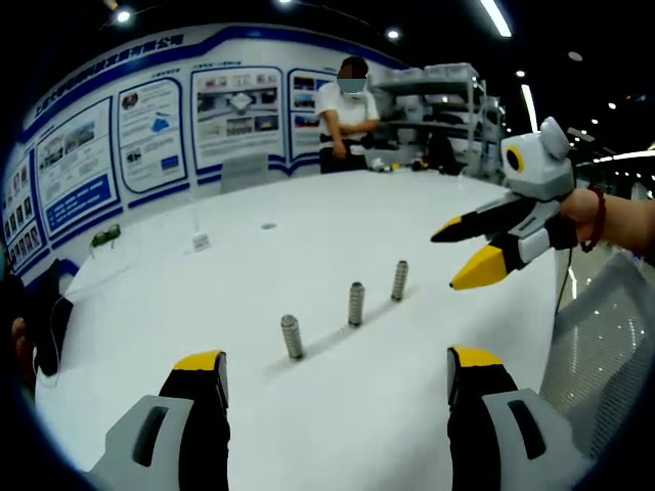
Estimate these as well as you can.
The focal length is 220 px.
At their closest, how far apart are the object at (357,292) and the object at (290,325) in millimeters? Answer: roughly 63 millimeters
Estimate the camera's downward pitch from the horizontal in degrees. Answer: roughly 27°
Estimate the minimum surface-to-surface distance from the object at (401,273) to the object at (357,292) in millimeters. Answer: roughly 64 millimeters
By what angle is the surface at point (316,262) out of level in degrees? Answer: roughly 0°
